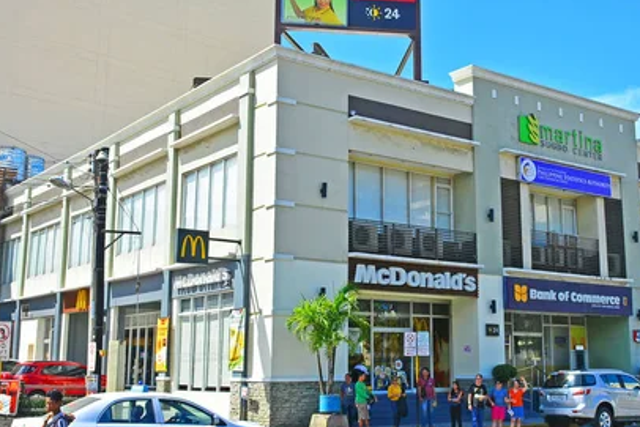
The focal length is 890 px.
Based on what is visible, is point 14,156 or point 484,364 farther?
point 14,156

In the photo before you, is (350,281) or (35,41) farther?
(35,41)

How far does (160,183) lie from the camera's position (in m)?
31.1

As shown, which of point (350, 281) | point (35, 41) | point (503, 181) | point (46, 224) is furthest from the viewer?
point (35, 41)

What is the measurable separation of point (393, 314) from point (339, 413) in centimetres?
532

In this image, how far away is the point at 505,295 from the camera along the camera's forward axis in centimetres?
2892

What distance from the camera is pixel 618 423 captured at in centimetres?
2473

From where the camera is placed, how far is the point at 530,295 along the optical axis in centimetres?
2960

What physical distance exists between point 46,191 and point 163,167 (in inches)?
467

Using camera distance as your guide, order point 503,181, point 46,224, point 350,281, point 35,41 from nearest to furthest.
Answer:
1. point 350,281
2. point 503,181
3. point 46,224
4. point 35,41

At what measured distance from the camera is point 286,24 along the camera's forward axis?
29176 mm

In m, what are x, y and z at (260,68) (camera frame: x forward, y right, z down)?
(25.66, -1.70, -4.19)

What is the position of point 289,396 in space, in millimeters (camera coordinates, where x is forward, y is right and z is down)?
(23671, -800, 4821)

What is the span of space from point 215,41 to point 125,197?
25.8 m

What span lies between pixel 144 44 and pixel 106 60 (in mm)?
2634

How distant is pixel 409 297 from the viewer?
2772cm

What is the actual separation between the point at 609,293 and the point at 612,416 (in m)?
8.73

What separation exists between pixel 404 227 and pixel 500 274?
158 inches

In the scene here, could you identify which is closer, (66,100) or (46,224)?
(46,224)

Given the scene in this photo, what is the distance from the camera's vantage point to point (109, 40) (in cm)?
5339

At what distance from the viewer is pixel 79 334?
1473 inches

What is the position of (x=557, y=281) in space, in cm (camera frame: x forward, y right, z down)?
(3059, 828, 237)

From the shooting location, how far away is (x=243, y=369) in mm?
24267
